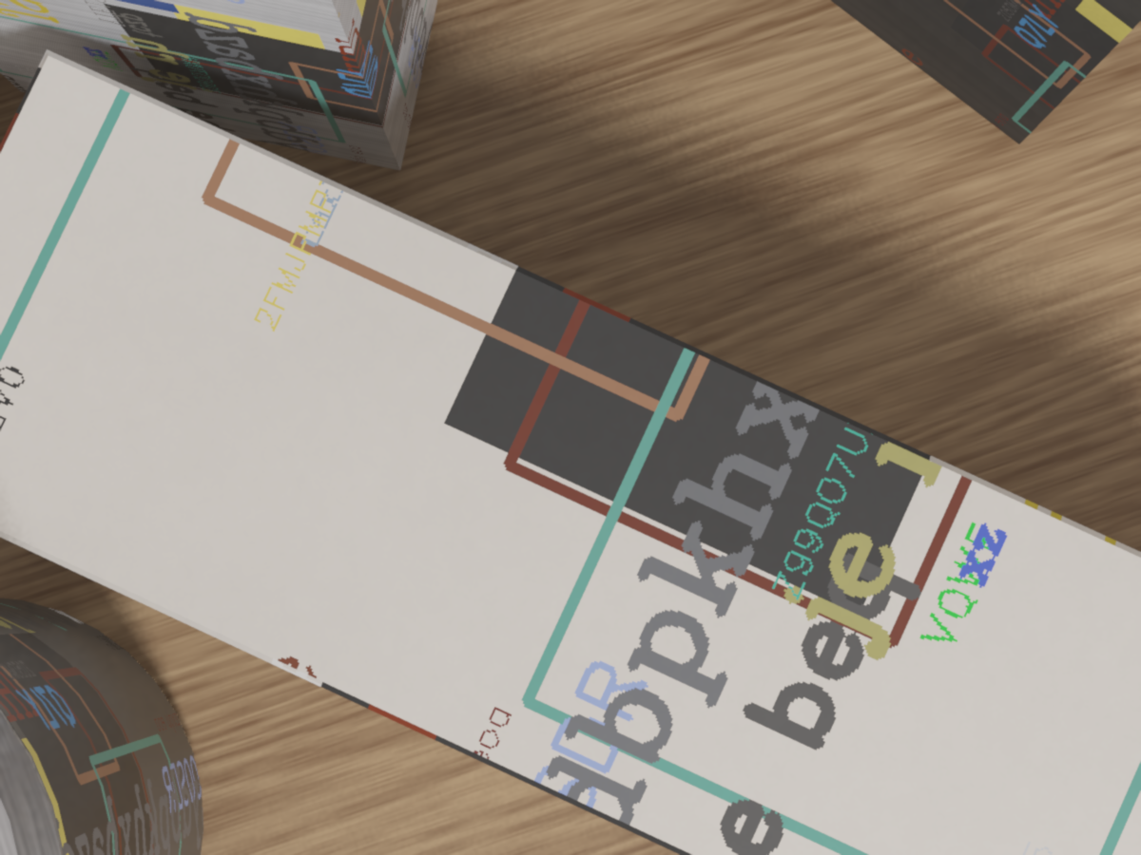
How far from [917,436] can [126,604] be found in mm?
134

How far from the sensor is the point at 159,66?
33.8cm

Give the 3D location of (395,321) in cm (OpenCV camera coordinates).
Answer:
(-2.4, -1.5, 31.5)

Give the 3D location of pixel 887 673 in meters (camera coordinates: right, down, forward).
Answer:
(0.043, 0.033, 0.311)

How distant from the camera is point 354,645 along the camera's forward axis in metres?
0.312

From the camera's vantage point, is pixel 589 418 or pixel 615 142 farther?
pixel 615 142

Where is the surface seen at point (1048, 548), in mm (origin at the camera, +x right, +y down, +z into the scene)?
(65, 17, 312)

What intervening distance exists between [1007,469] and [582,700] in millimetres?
104

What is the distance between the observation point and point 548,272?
0.384 meters

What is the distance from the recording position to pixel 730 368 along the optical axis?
31.5cm

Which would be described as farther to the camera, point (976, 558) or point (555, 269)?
point (555, 269)

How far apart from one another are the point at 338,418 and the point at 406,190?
81mm

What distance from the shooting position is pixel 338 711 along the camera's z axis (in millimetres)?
378

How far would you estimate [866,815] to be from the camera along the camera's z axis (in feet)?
1.016

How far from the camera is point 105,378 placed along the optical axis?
1.031 ft

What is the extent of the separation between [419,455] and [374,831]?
3.53 inches

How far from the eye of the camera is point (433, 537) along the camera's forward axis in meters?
0.313

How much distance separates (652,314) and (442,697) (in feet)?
0.315

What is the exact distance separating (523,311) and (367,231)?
24mm

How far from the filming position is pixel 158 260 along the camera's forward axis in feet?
1.035
